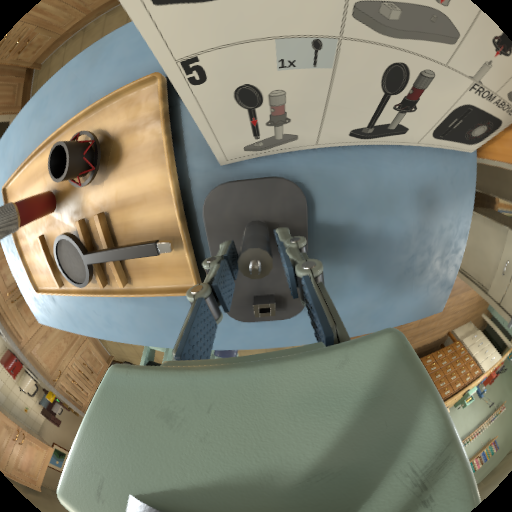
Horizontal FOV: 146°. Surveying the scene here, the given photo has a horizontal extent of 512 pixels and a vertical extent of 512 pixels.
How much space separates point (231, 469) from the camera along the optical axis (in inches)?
0.83

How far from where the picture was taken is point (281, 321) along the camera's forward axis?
0.312 meters

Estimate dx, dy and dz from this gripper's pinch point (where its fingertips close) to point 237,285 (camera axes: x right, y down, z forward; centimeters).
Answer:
(-2.5, 3.9, 9.1)

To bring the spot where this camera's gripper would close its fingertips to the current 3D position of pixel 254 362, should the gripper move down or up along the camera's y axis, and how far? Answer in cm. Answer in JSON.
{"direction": "down", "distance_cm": 2.6}

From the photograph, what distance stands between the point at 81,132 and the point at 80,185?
75mm

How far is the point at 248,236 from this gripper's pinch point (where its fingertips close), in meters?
0.022

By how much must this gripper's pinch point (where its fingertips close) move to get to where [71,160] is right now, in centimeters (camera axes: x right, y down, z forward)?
(-21.4, -11.1, -2.7)

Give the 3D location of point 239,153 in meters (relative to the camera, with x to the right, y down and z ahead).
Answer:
(-0.017, -0.107, 0.192)

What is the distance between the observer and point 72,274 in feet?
0.825

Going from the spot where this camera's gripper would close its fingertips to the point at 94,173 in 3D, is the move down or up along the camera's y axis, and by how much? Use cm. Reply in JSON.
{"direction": "up", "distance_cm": 10.7}

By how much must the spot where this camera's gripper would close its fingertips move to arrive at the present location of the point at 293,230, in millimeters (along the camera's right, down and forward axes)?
(43, -29, 58)

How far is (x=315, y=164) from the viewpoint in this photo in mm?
211

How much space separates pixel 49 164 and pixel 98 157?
0.243 ft

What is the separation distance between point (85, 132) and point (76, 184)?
2.90 inches

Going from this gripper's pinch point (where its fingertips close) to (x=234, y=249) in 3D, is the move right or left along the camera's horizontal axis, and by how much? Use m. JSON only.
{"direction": "left", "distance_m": 0.020}

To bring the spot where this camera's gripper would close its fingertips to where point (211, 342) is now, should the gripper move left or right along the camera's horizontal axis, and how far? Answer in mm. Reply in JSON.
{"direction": "left", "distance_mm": 26}

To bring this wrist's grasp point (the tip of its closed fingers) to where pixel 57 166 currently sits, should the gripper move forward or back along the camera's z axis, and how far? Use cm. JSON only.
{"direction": "back", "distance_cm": 1.8}

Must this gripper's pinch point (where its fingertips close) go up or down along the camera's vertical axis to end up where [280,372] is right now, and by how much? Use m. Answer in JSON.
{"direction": "down", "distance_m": 0.026}

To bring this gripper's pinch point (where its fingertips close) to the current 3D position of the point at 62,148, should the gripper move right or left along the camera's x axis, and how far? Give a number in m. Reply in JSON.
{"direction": "left", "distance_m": 0.249}

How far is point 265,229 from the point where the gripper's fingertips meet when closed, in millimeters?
44
